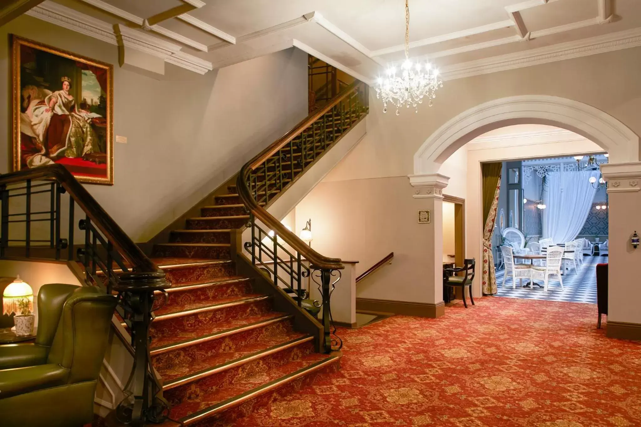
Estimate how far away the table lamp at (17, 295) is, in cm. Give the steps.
Opposite edges: (18, 275), (18, 315)
Actual span ~ 32.2 cm
Span in pixels = 315 - 275 = 40 px
Focal length ~ 470 px
Depth = focal length * actual span / span in pixels = 470 * 32.2 / 40 = 378.4 cm
